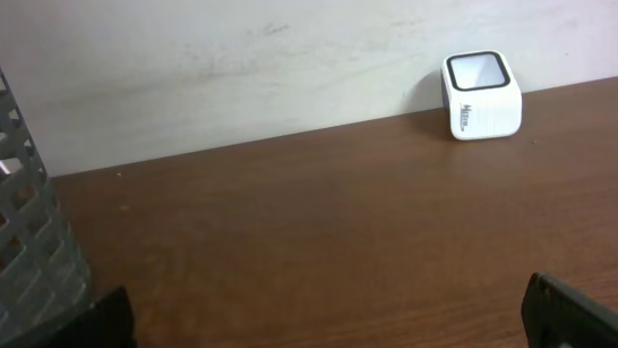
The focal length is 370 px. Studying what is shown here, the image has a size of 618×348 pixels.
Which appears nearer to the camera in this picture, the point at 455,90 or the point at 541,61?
the point at 455,90

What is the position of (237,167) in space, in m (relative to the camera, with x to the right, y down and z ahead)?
(-0.110, -0.010, 0.568)

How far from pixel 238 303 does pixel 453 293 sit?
7.29 inches

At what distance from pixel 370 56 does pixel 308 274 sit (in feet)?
1.24

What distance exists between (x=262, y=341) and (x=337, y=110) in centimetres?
41.7

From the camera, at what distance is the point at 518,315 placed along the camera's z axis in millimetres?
83

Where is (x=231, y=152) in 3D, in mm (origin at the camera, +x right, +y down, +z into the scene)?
(-129, -36, 620)

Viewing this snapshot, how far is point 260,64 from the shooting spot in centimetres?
58.3

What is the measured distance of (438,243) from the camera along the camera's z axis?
34.6 cm

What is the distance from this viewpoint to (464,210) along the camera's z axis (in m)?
0.38

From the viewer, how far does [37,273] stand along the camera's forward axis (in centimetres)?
26.3

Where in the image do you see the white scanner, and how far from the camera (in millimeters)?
(481,96), 477 millimeters

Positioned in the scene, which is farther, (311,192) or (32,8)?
(32,8)

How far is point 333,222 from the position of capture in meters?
0.41

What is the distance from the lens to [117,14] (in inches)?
21.51

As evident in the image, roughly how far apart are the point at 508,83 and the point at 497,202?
0.20 meters

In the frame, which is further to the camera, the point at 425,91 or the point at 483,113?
the point at 425,91

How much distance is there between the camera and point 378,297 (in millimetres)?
306
